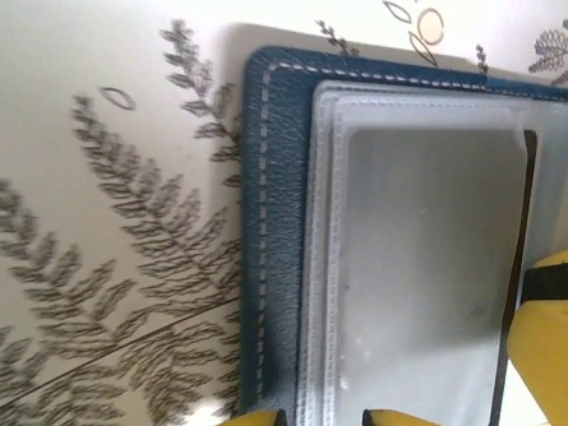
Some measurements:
If I'm looking through this camera, how far away is the surface at (536, 199)? [centimetres]
Answer:
13.3cm
If I'm looking through this camera, how far away is the surface at (460, 259)? [centimetres]
Answer:
12.2cm
If I'm looking through this camera, how far away is the surface at (507, 220)? [centimetres]
Answer:
12.8cm
If I'm looking through this camera, how far away is the surface at (462, 378)? [centimetres]
Answer:
13.1cm
